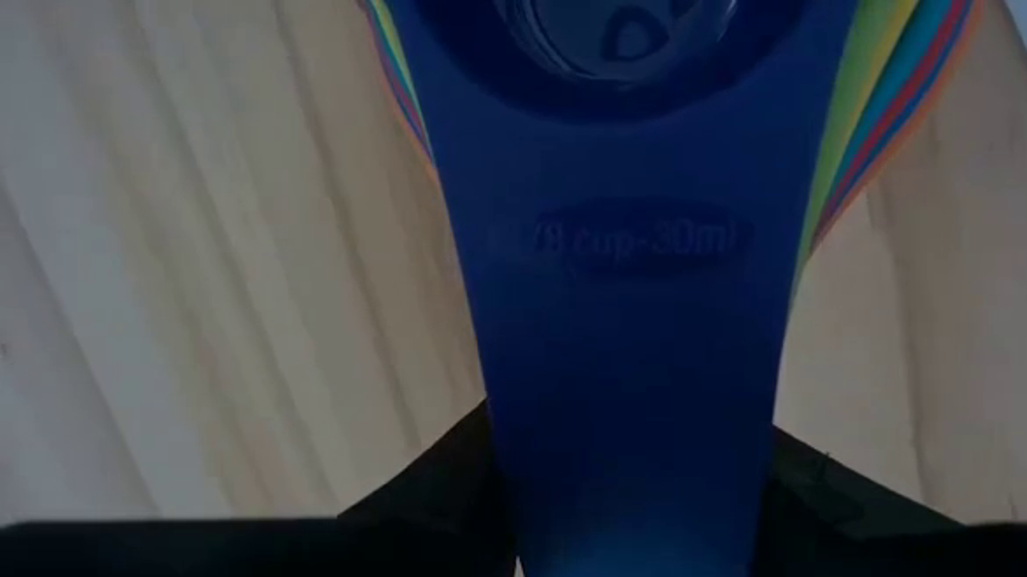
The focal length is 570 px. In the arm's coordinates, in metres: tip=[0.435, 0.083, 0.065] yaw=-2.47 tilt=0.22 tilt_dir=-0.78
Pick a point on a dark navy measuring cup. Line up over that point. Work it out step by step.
Dark navy measuring cup: pixel (631, 334)
Spot straight below the gripper: (618, 419)
Gap right in the picture ≈ -0.001 m
Gap up in the picture ≈ 0.024 m
Picture right, in the arm's axes = (cos(yaw), sin(yaw)) = (cos(-2.47), sin(-2.47)) = (-0.783, -0.622)
Picture up, in the arm's axes = (-sin(yaw), cos(yaw)) = (0.622, -0.783)
Move = gap right × picture right + gap up × picture up = -0.001 × (-0.783, -0.622) + 0.024 × (0.622, -0.783) = (0.016, -0.018) m
New position = tip + move = (0.435, 0.083) + (0.016, -0.018) = (0.451, 0.065) m
Distance to move = √(0.016² + (-0.018)²) = 0.024 m
Lined up before moving (within 0.02 m)? 0.024 ≥ 0.02, so no
